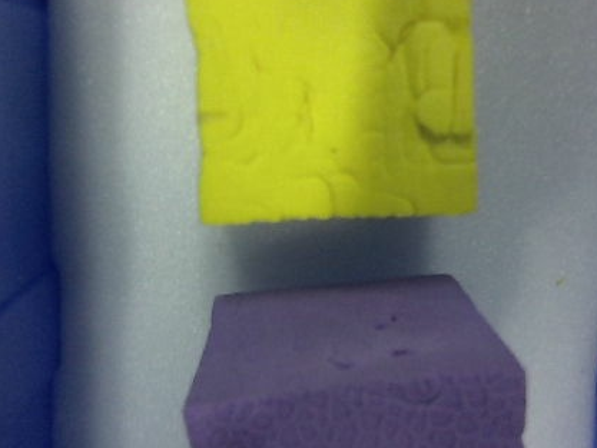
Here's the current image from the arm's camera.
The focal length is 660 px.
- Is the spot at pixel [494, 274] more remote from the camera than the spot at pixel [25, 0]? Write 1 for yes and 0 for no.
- 1
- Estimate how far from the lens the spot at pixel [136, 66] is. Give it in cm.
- 18.4 centimeters
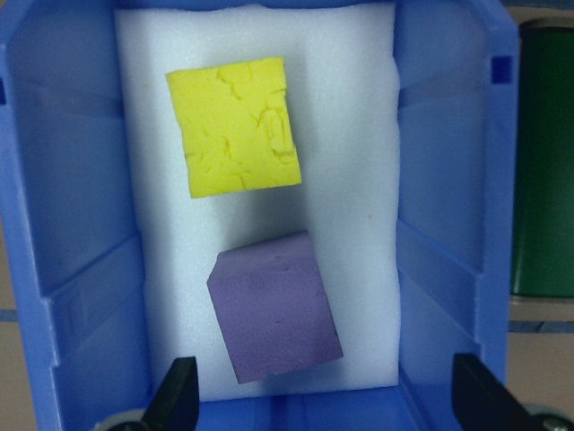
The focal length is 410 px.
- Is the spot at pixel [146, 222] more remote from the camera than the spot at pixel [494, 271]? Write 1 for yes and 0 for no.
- 1
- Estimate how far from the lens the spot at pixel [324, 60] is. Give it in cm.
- 24.9 centimeters
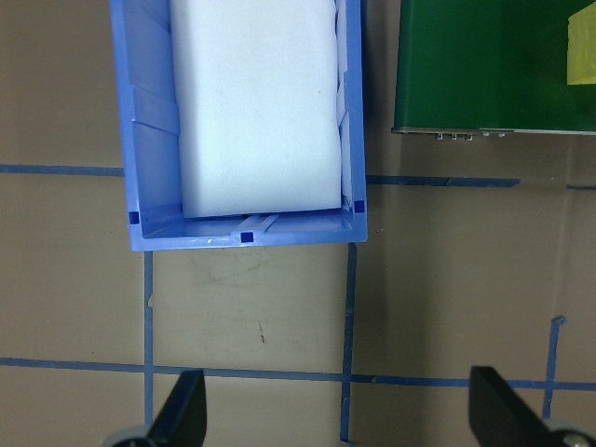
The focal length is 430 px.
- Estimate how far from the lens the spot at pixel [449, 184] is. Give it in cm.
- 48.8 centimeters
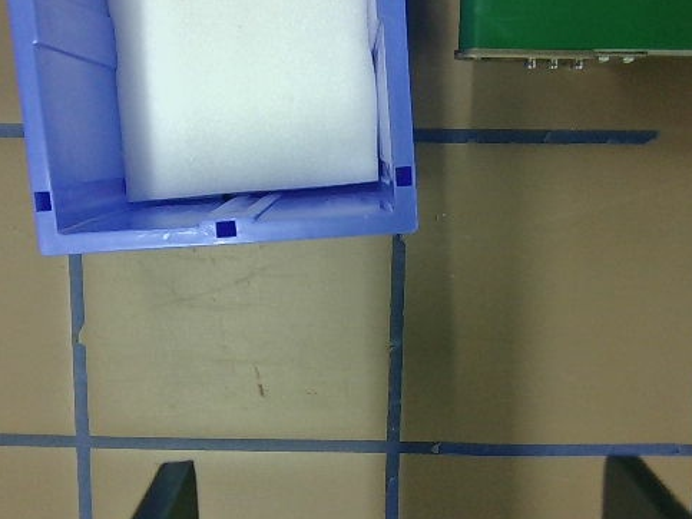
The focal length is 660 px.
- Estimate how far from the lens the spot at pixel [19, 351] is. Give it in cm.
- 51.7 centimeters
